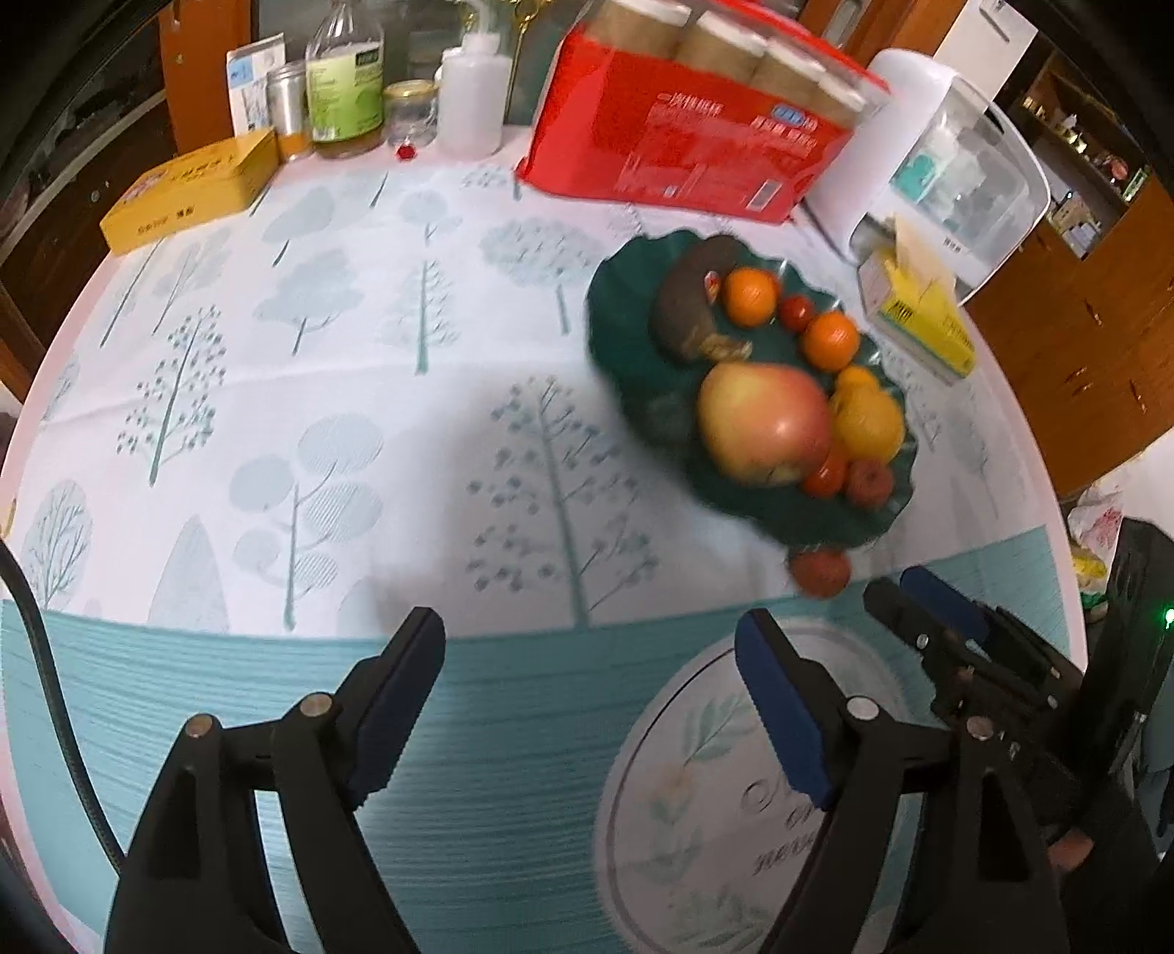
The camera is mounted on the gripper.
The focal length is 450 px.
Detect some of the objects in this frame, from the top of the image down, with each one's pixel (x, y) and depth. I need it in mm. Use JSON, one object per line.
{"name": "orange tangerine", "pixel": [750, 294], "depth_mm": 252}
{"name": "small red fruit", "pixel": [795, 312], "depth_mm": 274}
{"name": "yellow box", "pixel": [929, 319], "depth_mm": 309}
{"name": "brown banana", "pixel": [682, 323], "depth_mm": 219}
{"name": "orange tangerine", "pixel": [830, 343], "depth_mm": 253}
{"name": "dark green plate", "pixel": [657, 394], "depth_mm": 228}
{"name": "red apple", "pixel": [759, 423], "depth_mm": 179}
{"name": "yellow lemon", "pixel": [869, 423], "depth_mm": 218}
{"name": "small red fruit", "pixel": [828, 481], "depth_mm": 217}
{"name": "small red fruit", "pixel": [870, 483], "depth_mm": 215}
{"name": "small red fruit", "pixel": [825, 573], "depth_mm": 194}

